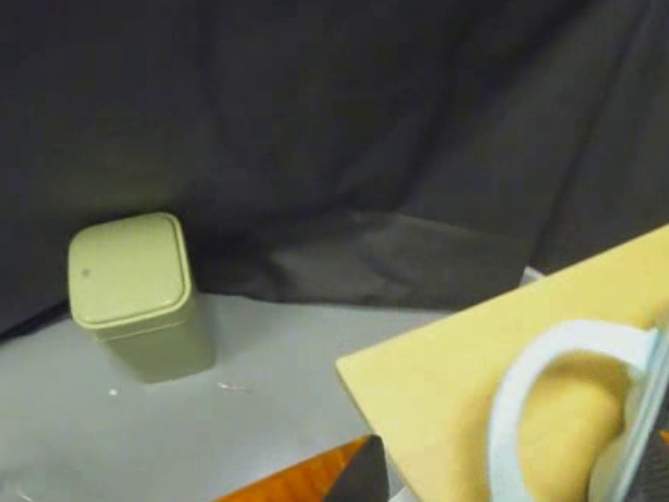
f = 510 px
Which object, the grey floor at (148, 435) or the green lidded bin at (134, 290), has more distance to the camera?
grey floor
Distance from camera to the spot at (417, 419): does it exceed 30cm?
no
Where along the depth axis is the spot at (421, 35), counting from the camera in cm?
56
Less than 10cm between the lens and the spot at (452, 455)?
no
